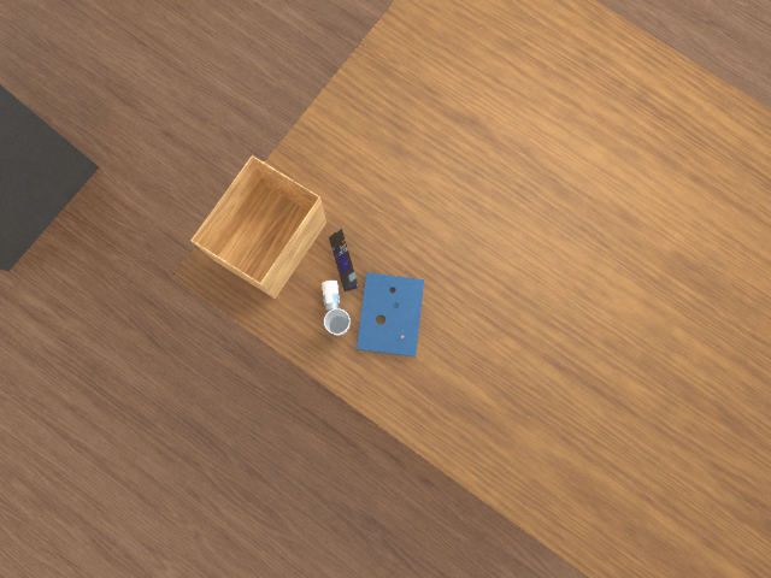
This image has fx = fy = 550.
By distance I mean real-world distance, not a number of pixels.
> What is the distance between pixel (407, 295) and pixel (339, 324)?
15.9 cm
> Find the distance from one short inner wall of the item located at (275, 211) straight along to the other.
19.8 cm
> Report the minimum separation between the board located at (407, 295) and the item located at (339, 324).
2.2 cm
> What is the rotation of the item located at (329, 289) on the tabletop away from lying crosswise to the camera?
83°
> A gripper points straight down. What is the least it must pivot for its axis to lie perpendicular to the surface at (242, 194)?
90°
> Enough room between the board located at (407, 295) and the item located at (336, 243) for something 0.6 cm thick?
yes
